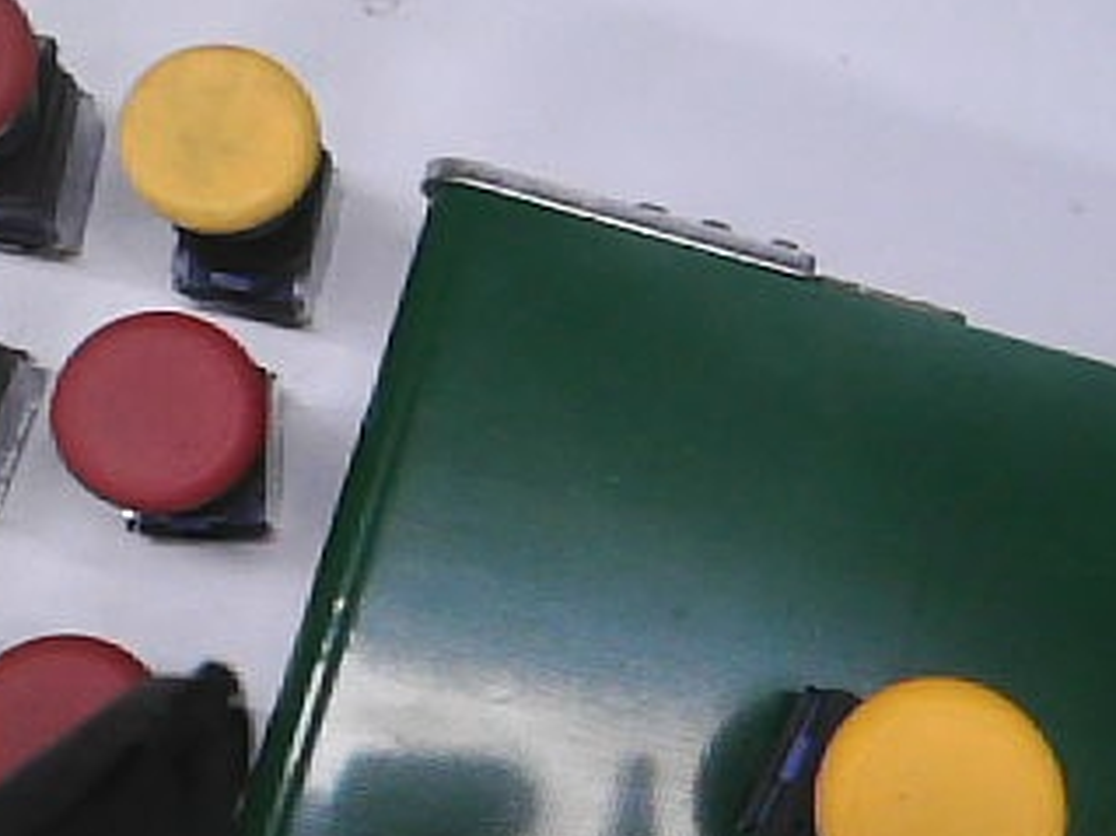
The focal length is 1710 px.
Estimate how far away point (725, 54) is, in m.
0.427
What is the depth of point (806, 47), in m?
0.431
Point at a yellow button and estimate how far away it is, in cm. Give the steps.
Pixel: (935, 781)
Edge pixels: (816, 811), (1065, 811)
Span in pixels = 1065 − 816 = 249 px
Physical span ≈ 3.7 cm
Distance from the camera = focal length × physical span ÷ span in pixels = 1710 × 3.7 ÷ 249 = 25.4 cm
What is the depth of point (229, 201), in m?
0.329
